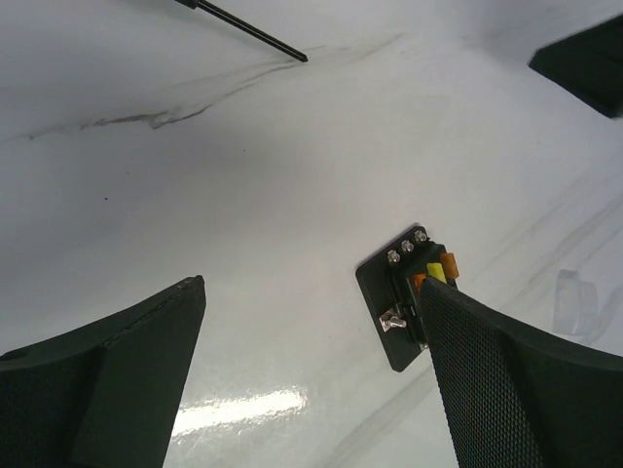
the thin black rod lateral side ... Left
